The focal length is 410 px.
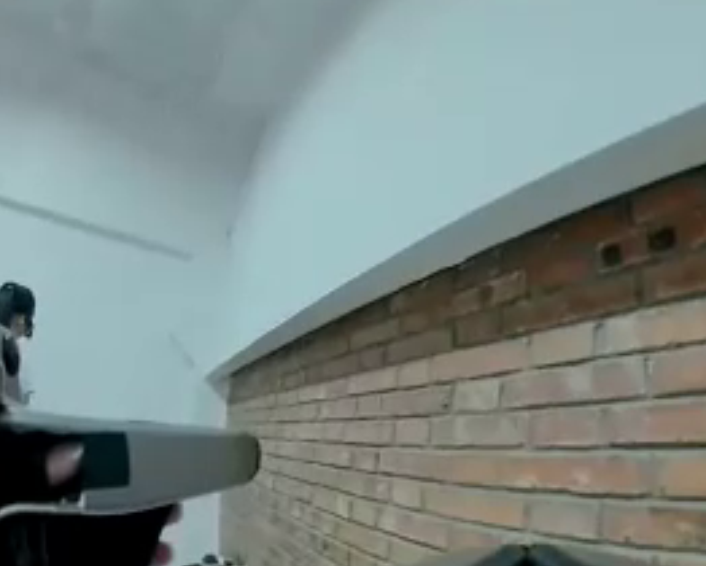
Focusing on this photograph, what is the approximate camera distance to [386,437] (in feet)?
2.671

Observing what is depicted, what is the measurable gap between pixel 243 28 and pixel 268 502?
232.5 centimetres

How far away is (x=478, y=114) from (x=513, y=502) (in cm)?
57.9

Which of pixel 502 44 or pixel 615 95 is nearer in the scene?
pixel 615 95

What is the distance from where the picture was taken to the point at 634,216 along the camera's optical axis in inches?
17.43

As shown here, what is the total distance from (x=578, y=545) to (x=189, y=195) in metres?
2.772

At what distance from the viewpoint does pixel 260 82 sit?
260.3 cm

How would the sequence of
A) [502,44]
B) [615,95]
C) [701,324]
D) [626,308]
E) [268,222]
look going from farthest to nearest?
[268,222], [502,44], [626,308], [615,95], [701,324]

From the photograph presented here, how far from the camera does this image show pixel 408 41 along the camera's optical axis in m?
0.985

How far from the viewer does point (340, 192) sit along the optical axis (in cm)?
103.1

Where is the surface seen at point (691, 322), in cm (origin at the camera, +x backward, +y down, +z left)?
(-33.5, 3.3, -35.9)

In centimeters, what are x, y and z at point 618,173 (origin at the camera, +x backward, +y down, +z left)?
(-39.5, -13.8, -28.9)

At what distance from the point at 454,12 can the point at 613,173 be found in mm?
626

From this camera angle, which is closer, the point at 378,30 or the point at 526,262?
the point at 526,262

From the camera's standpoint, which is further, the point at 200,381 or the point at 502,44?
the point at 200,381

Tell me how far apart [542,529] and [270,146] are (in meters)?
2.272

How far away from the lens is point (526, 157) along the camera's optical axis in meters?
0.465

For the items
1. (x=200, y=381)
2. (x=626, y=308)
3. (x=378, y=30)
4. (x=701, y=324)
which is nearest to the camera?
(x=701, y=324)

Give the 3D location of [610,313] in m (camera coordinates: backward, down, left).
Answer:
(-0.437, 0.033, -0.315)

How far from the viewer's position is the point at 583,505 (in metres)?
0.385

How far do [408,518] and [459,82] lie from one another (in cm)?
78.8

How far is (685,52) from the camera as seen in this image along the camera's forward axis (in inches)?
11.57

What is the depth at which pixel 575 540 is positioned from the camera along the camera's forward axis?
37.9 cm
